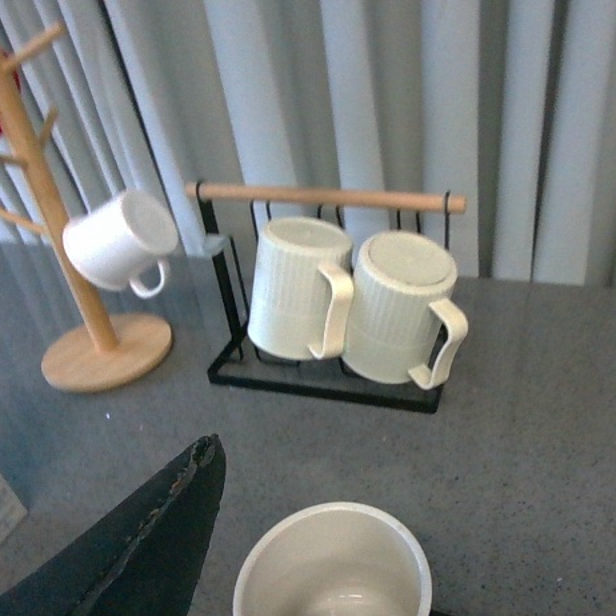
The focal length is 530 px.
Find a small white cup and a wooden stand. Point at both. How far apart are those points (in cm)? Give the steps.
Small white cup: at (303, 280), depth ≈ 40.8 cm
Wooden stand: at (107, 352), depth ≈ 54.7 cm
Difference in the image plane ≈ 23.2 cm
Depth difference = 54.7 - 40.8 = 13.9 cm
Straight-line distance = √(difference in the image plane² + depth difference²) = √(23.2² + 13.9²) = 27.0 cm
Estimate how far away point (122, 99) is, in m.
0.62
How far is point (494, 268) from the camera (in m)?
0.67
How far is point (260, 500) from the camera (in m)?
0.40
